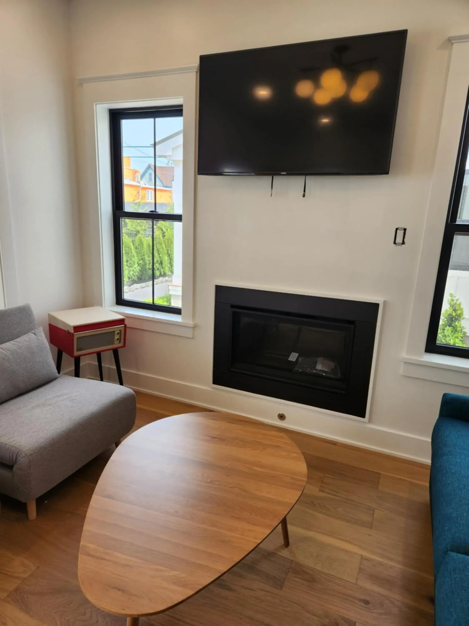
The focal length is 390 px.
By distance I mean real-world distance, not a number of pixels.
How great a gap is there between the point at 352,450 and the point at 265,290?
115cm

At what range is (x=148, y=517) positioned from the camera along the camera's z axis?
1.31 m

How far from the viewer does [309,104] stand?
2.11 meters

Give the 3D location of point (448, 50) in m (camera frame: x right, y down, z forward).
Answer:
(1.06, -1.29, 1.92)

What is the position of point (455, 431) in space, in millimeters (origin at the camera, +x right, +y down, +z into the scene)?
(1002, 537, 1759)

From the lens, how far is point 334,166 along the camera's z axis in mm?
2121

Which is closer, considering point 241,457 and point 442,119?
point 241,457

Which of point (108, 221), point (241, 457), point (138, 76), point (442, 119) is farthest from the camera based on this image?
point (108, 221)

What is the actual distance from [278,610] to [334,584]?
0.26 meters

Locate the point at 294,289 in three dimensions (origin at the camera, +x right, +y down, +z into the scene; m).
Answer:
(0.38, -0.15, 2.47)

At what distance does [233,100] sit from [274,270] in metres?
1.04

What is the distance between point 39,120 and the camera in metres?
2.60

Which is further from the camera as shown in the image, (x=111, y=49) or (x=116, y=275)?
(x=116, y=275)

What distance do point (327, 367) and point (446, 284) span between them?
86 cm

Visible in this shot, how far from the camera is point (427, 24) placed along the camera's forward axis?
1925 mm

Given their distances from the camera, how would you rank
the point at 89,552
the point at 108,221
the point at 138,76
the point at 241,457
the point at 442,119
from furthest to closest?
the point at 108,221, the point at 138,76, the point at 442,119, the point at 241,457, the point at 89,552

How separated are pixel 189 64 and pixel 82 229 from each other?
141 centimetres

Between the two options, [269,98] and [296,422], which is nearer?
[269,98]

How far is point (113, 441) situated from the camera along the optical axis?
86.4 inches

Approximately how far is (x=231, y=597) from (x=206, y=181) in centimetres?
224

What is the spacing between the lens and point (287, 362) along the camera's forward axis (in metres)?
2.66

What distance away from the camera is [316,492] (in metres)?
2.07

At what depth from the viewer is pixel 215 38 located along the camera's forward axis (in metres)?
2.34
